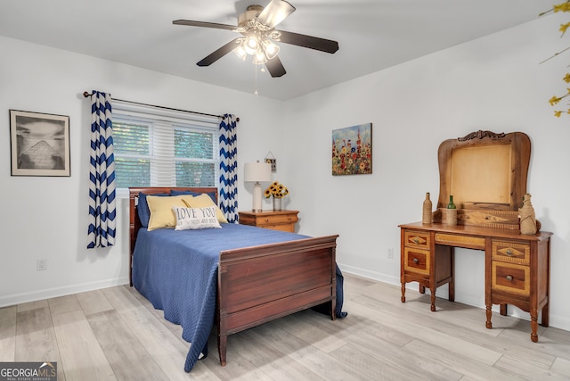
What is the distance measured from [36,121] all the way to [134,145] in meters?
0.96

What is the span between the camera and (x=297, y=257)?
8.27 ft

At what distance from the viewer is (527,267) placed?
240cm

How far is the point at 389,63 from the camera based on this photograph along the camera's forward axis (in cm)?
366

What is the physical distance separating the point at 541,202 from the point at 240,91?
382 cm

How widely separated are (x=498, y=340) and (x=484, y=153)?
1.63m

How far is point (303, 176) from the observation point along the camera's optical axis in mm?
4945

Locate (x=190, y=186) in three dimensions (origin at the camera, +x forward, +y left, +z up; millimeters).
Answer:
(4320, 1283, 60)

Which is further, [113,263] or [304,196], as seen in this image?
[304,196]

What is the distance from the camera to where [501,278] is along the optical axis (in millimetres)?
2520

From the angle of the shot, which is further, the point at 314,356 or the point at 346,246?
the point at 346,246

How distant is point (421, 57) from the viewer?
3.47 metres

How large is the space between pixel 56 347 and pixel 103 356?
0.42 meters

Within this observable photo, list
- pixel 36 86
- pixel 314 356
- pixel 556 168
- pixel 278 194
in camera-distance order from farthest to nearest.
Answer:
pixel 278 194 > pixel 36 86 > pixel 556 168 > pixel 314 356

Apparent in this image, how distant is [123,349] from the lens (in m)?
2.25

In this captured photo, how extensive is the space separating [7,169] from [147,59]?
1.76 m

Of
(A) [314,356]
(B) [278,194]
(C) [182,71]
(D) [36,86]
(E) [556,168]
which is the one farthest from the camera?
(B) [278,194]

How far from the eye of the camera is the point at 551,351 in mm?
2246

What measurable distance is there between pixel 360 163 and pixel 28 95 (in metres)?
3.66

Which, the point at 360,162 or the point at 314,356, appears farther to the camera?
the point at 360,162

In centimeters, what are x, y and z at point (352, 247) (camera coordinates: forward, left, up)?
(422, -89, -75)

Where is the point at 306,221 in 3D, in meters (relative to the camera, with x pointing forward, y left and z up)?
(4.90, -0.33, -0.48)

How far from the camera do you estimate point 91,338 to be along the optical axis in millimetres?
2400
